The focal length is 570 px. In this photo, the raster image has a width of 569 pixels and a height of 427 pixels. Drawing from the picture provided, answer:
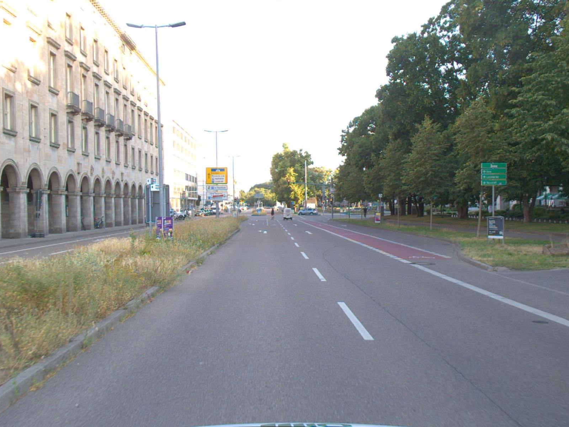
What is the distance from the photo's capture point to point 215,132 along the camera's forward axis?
54.8m

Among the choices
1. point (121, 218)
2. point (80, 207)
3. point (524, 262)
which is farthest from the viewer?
point (121, 218)

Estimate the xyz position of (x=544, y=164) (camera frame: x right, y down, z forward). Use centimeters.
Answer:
(1650, -294, 3666)

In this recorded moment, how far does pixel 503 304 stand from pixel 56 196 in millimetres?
40381

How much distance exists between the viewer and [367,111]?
77.7m

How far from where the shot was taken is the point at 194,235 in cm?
2340

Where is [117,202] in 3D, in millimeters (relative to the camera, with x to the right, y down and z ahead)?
(-18139, -1118, 62253)

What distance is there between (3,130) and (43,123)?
6344 mm

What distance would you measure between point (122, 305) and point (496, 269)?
11.2m

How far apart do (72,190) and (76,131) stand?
15.4ft

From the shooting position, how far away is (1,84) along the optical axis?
34233 mm

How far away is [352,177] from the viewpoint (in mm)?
68302

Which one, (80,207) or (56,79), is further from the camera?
(80,207)

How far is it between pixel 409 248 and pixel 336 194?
177 feet

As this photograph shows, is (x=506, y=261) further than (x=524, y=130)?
No

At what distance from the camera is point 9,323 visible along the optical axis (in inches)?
238

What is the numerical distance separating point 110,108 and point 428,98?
31341 mm

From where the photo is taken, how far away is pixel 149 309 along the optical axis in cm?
912

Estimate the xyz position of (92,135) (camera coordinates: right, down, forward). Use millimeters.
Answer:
(-17478, -6824, 52143)

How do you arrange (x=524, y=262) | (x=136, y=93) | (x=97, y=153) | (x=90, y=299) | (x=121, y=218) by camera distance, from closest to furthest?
(x=90, y=299), (x=524, y=262), (x=97, y=153), (x=121, y=218), (x=136, y=93)

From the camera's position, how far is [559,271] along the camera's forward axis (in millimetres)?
15302

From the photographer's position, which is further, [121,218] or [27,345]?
[121,218]

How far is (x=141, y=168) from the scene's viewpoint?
7248 centimetres
